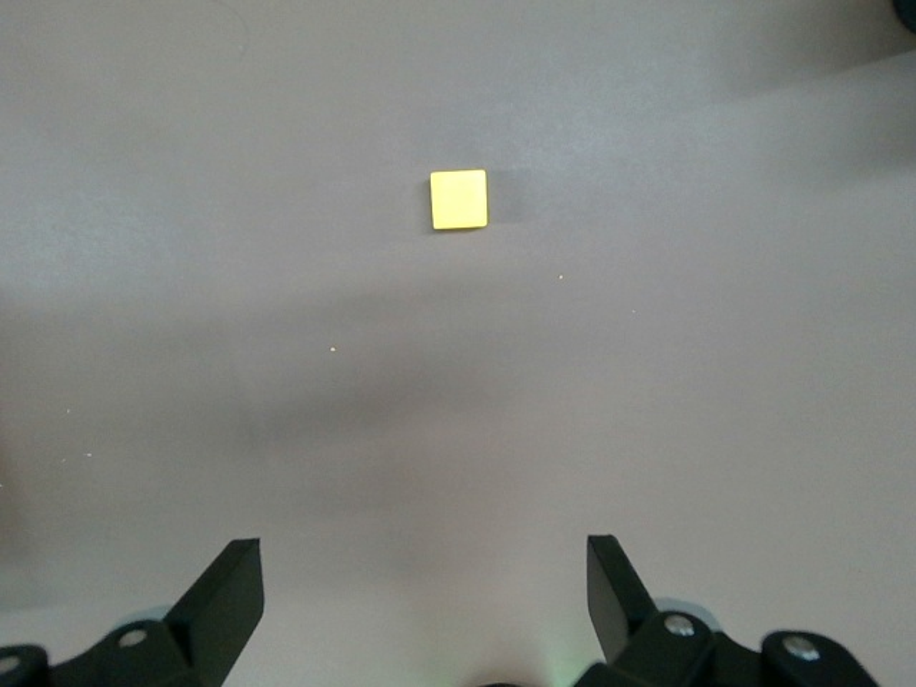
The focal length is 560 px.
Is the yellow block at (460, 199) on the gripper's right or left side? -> Right.
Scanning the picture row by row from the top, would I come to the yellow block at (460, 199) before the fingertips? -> Yes.
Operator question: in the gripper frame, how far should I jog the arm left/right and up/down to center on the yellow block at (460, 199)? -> 0.5 in right, 5.9 in up.
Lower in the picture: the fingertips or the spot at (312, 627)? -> The spot at (312, 627).
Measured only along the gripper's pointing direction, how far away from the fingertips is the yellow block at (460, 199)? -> Approximately 13.8 in.
